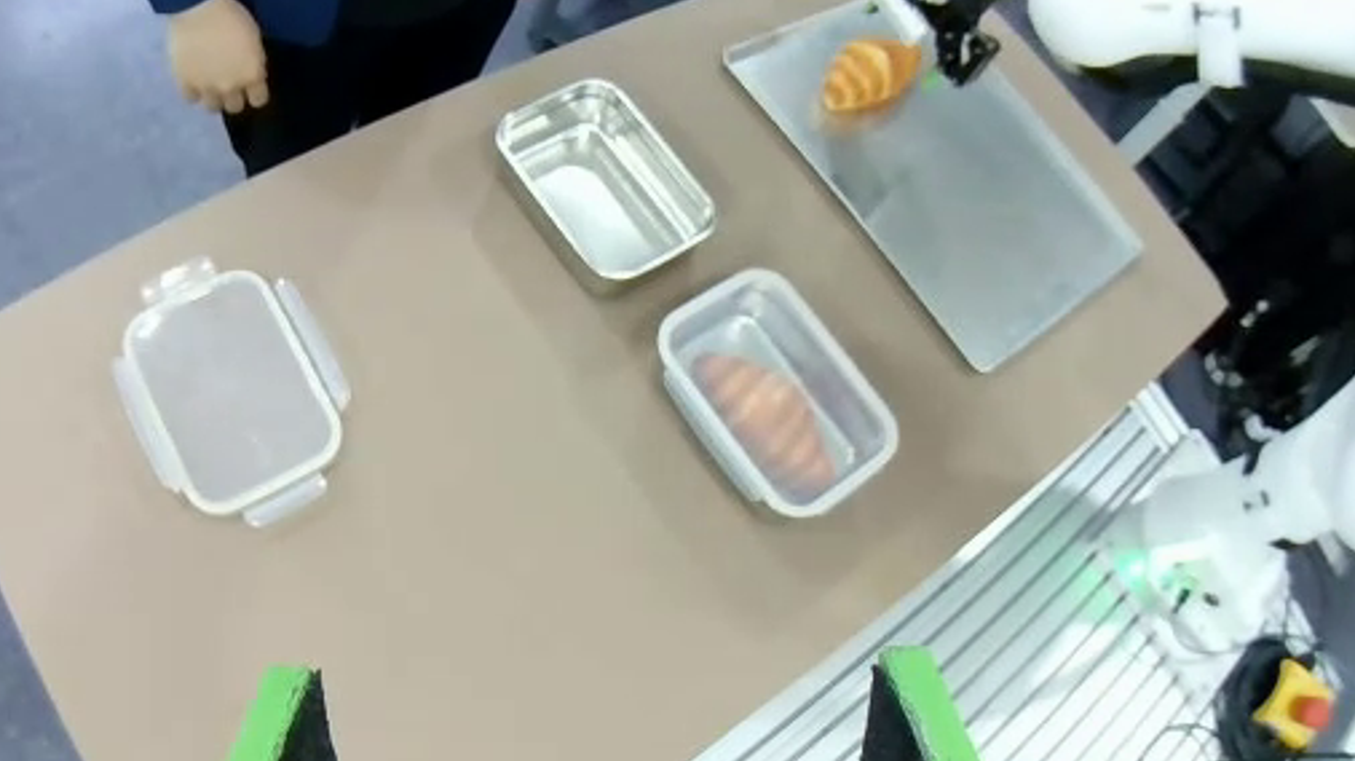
Which is smaller in real life, the croissant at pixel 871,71 or the small steel container at pixel 614,199?
a) the small steel container
b) the croissant
b
In image coordinates, must the croissant move up or down to reach the small steel container at pixel 614,199?
a) down
b) up
a
Is the croissant positioned on the right or on the left of the small steel container at pixel 614,199, as seen in the image?
a) left
b) right
b
